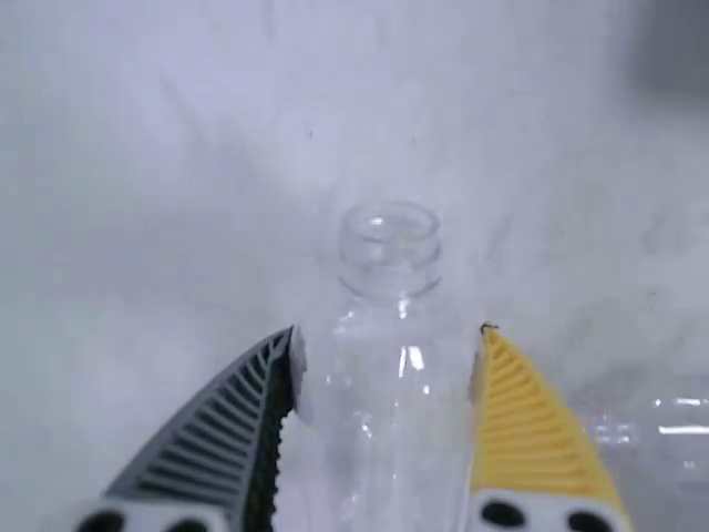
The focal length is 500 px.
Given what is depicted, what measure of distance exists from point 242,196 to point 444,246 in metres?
0.07

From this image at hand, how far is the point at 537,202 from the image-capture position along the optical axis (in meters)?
0.16

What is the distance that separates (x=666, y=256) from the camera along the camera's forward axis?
0.542ft

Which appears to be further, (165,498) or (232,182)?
(232,182)

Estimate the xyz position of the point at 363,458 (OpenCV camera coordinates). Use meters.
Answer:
(0.003, 0.062, 0.162)

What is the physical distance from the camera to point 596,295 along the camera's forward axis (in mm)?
167

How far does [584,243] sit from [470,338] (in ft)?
0.16

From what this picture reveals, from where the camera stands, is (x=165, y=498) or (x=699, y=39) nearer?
(x=165, y=498)

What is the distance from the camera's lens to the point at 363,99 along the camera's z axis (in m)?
0.16

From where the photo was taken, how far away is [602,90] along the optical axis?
159 mm

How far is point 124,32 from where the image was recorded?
0.16 meters

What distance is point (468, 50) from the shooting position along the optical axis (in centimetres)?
15.8

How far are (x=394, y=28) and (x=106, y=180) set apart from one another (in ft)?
0.34

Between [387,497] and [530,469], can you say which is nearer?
[530,469]

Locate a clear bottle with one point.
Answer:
(388,249)

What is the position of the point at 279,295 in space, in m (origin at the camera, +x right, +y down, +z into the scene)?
(-0.026, 0.010, 0.169)

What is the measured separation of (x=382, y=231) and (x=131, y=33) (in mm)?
101

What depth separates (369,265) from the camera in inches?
6.20
